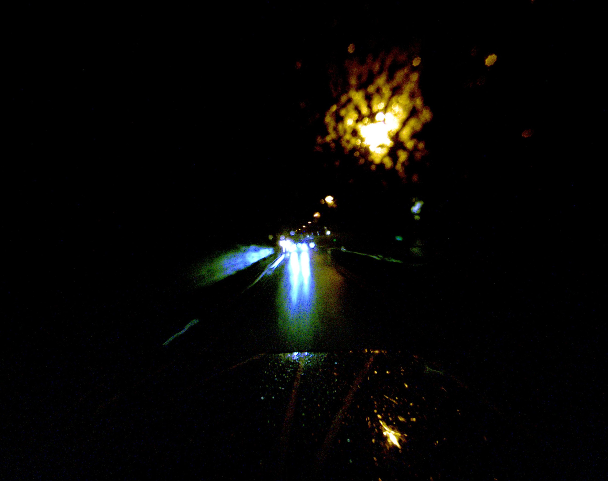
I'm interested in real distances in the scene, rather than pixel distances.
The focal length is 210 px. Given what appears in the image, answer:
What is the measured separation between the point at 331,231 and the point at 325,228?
182 inches

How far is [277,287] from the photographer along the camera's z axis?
25.1 ft

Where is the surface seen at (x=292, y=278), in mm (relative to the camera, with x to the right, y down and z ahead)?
(-537, 1573, 9372)

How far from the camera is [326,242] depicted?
49.9 metres

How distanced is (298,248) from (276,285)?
2100 cm

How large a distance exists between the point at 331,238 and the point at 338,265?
31804mm

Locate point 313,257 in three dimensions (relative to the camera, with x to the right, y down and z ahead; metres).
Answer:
(0.75, 1.38, 19.79)

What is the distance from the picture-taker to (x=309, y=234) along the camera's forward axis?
77092 millimetres

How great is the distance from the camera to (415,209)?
41.8 feet

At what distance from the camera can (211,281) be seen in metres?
7.07

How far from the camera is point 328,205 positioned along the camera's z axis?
21583mm

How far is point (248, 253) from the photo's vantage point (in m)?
12.4

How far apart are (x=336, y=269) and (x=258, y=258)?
606cm

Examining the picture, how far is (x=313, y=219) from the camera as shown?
1463 inches

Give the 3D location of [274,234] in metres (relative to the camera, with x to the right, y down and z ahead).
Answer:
(-3.85, -1.09, 26.45)

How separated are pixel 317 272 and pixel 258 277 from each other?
3121mm

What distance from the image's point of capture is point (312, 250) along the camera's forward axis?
1279 inches

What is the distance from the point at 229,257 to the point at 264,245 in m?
9.45
